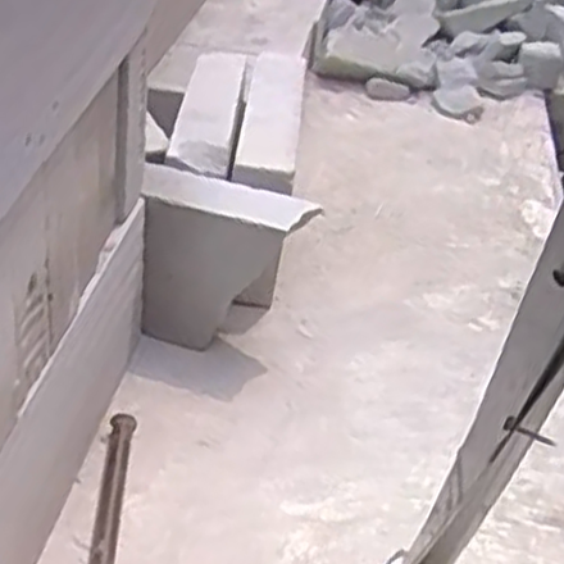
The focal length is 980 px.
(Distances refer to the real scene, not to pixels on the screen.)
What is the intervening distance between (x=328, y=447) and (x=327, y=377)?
0.379 feet

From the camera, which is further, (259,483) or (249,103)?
(249,103)

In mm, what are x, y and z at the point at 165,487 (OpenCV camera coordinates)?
(-117, 207, 987)

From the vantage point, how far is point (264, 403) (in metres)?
1.120

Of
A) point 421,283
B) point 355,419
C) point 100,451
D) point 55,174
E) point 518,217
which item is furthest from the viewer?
point 518,217

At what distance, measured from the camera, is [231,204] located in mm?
1064

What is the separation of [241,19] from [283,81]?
1.475ft

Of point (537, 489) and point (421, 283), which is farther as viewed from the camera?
point (421, 283)

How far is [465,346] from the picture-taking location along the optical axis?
4.006 feet

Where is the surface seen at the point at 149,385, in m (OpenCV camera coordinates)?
(-0.150, 0.117, 1.105)

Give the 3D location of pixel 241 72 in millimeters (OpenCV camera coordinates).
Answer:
(-62, -321, 1488)

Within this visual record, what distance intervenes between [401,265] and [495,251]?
14.9 cm

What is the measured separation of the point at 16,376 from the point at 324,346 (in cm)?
52.2

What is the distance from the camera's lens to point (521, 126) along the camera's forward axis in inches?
70.83

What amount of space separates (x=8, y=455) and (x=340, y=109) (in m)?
1.110

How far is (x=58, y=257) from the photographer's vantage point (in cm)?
80.9

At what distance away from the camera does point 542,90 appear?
6.214 feet

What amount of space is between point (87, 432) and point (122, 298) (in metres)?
0.158

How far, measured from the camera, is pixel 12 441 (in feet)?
2.547

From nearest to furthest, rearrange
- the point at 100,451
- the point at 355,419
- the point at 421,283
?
the point at 100,451, the point at 355,419, the point at 421,283

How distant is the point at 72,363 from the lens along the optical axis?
949 mm

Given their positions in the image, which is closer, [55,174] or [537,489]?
[55,174]

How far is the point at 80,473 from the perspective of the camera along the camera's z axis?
99.2 centimetres
